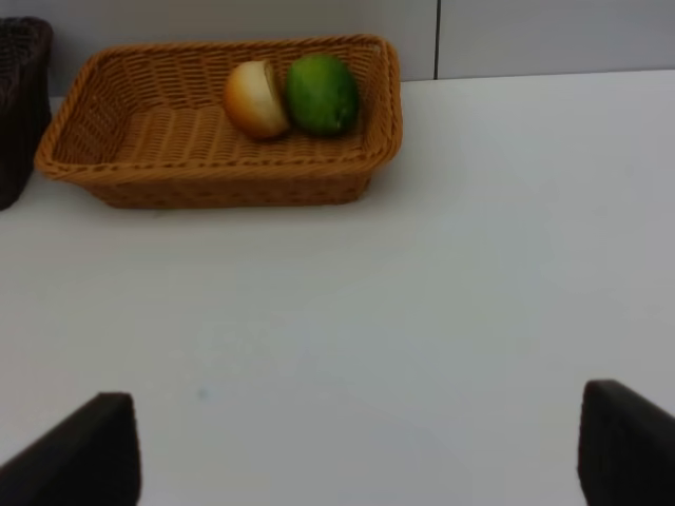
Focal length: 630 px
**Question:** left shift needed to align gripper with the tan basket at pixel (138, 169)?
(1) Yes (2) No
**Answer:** (1)

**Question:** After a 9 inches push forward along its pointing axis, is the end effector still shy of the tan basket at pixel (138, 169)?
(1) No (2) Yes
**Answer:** (2)

